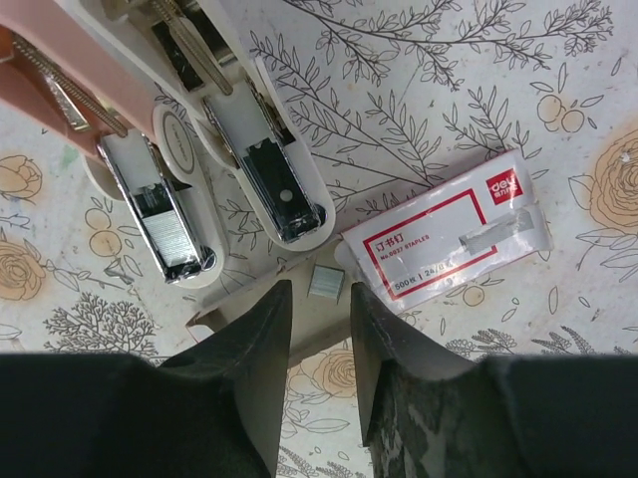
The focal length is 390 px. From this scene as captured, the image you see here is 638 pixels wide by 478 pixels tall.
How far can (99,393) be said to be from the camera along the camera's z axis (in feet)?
0.10

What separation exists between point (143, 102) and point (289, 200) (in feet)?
0.17

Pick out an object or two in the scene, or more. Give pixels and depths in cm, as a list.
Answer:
- stapler (179, 142): 13.2 cm
- tan inner tray (232, 308): 16.2 cm

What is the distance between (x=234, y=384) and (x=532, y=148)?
13.9 cm

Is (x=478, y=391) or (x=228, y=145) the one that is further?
(x=228, y=145)

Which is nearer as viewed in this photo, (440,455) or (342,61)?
(440,455)

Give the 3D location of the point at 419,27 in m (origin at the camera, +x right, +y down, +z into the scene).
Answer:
(0.033, -0.073, 0.131)

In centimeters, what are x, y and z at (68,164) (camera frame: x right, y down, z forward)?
(-9.4, -2.9, 14.3)

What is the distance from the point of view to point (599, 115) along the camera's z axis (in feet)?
0.46

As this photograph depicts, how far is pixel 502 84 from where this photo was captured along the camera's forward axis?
137 mm

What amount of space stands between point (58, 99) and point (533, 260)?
0.17m

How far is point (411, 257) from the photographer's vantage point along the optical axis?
0.14 metres

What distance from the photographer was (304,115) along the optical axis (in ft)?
0.46

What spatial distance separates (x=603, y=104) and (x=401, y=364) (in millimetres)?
133

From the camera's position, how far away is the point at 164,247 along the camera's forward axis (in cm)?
13.7

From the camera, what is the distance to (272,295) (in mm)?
123

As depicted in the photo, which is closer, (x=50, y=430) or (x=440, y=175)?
(x=50, y=430)

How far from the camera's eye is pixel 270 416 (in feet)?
0.29
